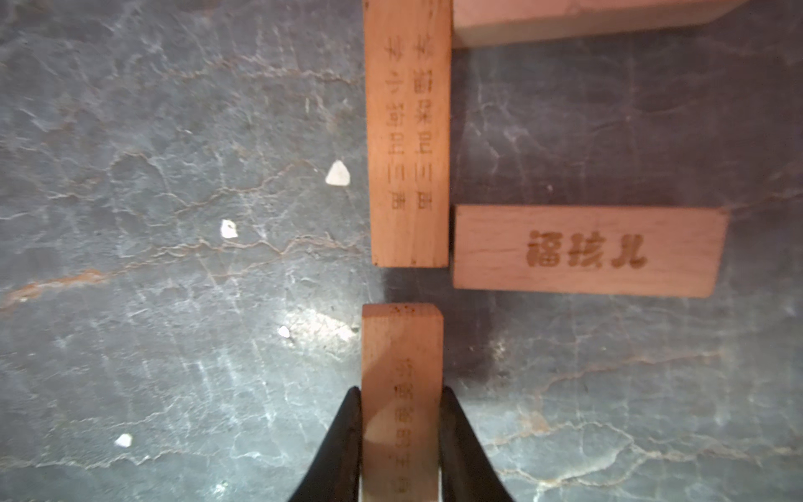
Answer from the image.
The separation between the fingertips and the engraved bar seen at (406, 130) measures 8.3 centimetres.
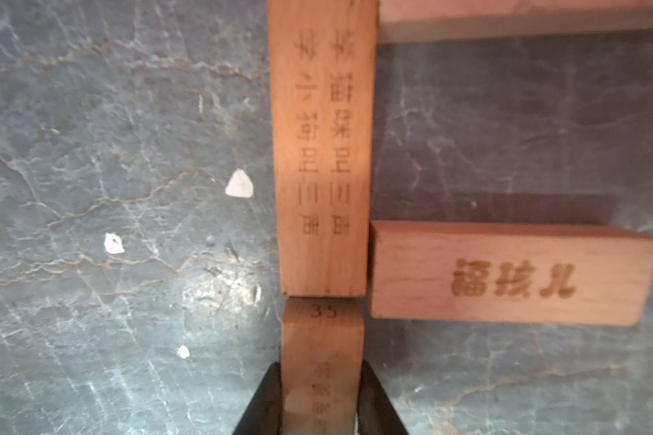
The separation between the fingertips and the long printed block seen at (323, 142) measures 7.7 centimetres.
